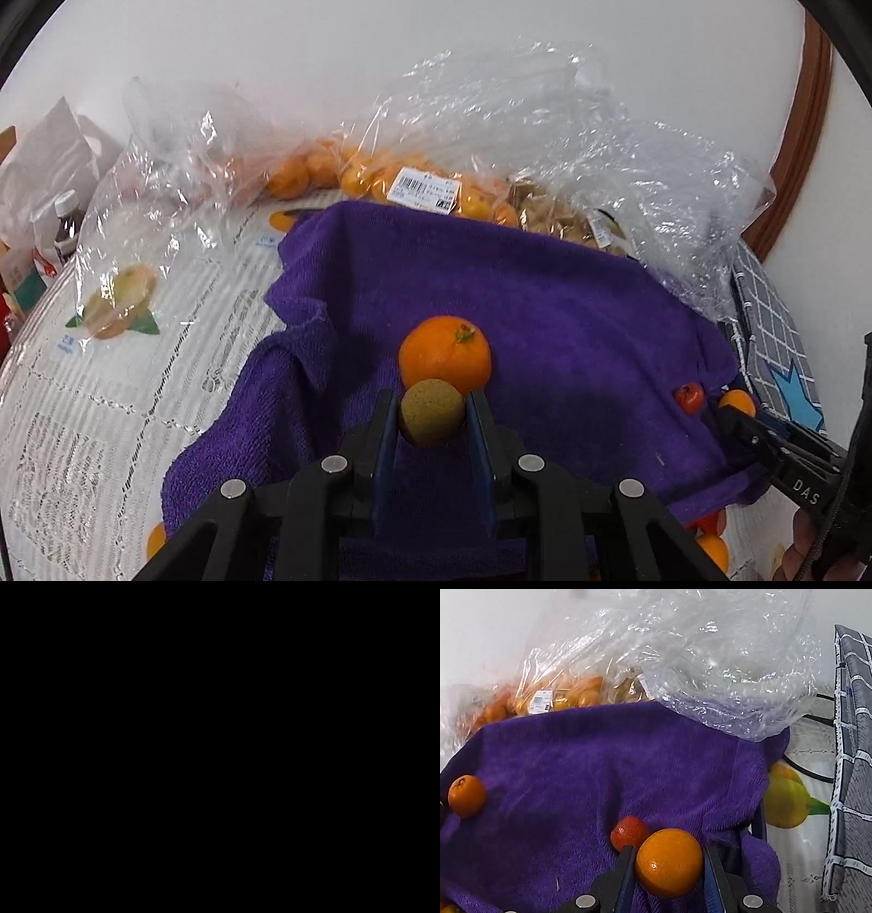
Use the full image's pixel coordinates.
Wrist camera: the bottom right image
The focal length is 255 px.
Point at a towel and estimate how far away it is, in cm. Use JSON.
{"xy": [565, 772], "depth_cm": 22.3}
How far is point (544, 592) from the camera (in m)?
0.29
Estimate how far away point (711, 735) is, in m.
0.20
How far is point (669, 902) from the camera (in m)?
0.12
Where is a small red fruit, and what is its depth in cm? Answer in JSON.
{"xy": [629, 832], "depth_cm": 14.3}
